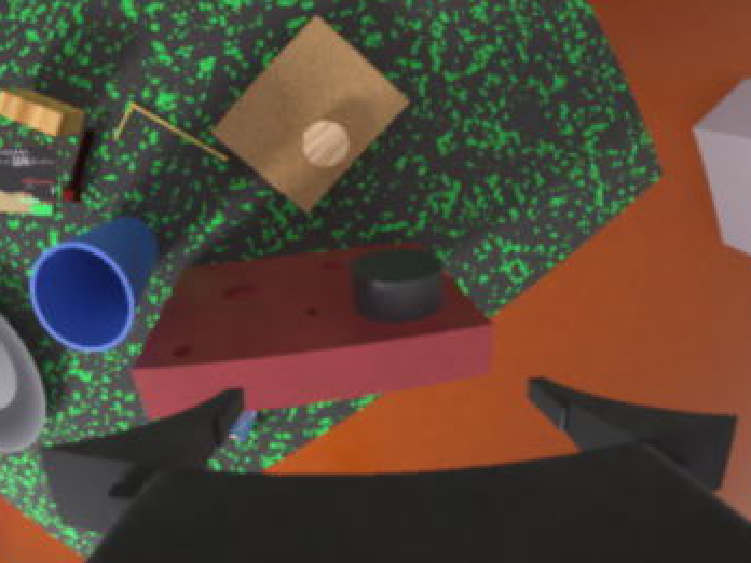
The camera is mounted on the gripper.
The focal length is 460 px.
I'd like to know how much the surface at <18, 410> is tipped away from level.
about 23°

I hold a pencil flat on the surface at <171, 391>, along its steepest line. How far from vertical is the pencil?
about 90°

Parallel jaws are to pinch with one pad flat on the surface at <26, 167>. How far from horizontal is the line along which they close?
about 90°

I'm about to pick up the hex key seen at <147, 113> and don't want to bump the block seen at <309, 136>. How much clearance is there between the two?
about 9 mm

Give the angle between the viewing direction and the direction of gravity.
about 25°

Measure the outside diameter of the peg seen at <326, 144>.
about 30 mm

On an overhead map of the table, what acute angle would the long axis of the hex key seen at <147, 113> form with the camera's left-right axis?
about 34°

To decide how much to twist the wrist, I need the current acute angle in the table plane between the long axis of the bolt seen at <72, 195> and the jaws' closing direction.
about 64°

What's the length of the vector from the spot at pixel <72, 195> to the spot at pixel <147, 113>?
about 84 mm

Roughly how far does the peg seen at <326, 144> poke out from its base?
about 13 mm

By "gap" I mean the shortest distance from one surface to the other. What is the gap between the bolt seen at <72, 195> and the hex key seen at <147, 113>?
about 14 mm

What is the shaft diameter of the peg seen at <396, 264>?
about 51 mm

